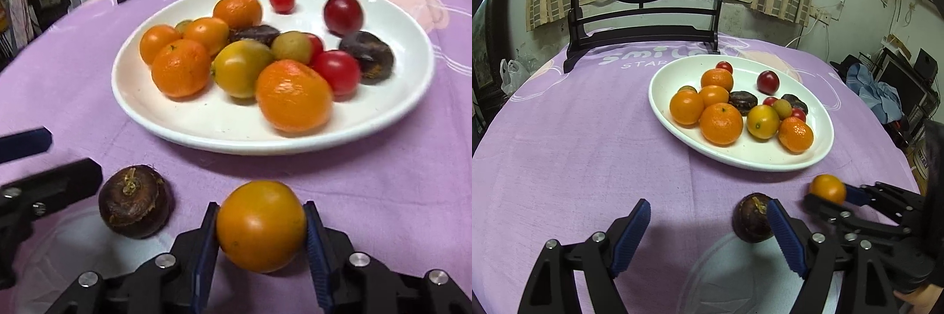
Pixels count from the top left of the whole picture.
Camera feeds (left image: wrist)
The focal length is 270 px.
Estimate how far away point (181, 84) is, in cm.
17.1
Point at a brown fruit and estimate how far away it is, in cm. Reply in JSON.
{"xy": [135, 200], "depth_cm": 12.3}
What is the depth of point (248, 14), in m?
0.210
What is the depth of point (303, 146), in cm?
11.7
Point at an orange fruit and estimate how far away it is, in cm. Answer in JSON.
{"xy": [261, 226], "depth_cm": 9.6}
